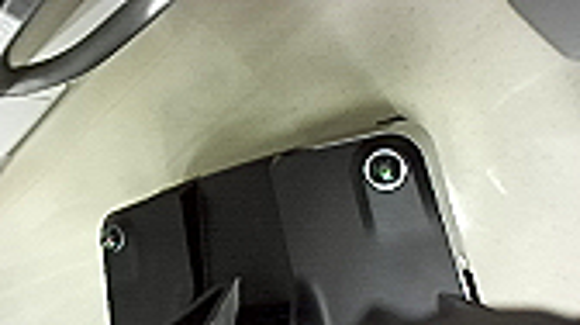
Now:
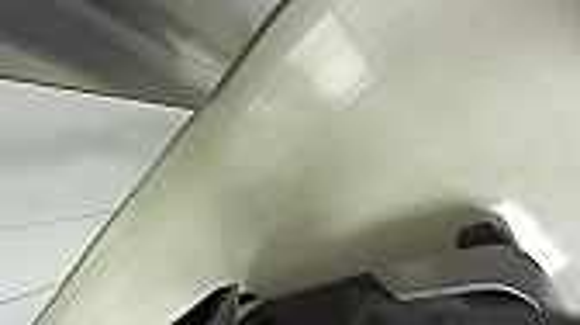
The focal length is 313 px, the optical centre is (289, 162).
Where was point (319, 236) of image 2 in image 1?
[257, 134]
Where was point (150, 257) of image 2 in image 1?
[86, 154]
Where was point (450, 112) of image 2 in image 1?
[389, 23]
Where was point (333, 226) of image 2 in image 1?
[271, 125]
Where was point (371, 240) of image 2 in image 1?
[303, 138]
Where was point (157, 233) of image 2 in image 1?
[95, 130]
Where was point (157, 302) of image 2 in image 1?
[89, 199]
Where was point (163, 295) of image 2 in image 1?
[97, 192]
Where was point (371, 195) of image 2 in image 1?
[309, 97]
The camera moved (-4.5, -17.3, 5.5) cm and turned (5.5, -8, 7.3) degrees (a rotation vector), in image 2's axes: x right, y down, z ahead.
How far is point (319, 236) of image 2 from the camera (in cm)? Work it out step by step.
Same point in image 1: (257, 134)
Lens distortion: small
Corrected for the turn = (257, 134) rotated by (-5.5, 8, -7.3) degrees = (299, 166)
Shift in y = 166 − 236 = -70 px
Pixels from centre = 166 − 162 = 4 px
Depth = (focal length × move down − pixels from centre × move ahead) / shift = (313 × (-17.3) − 4 × 5.5) / (-70) = (-5414.9 − 22) / (-70) = -5436.9 / (-70) = 77.7 cm
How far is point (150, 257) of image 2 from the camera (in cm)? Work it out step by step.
Same point in image 1: (86, 154)
Lens distortion: small
Corrected for the turn = (86, 154) rotated by (-5.5, 8, -7.3) degrees = (145, 205)
Shift in y = 205 − 257 = -52 px
Pixels from centre = 205 − 162 = 43 px
Depth = (focal length × move down − pixels from centre × move ahead) / shift = (313 × (-17.3) − 43 × 5.5) / (-52) = (-5414.9 − 236.5) / (-52) = -5651.4 / (-52) = 108.7 cm
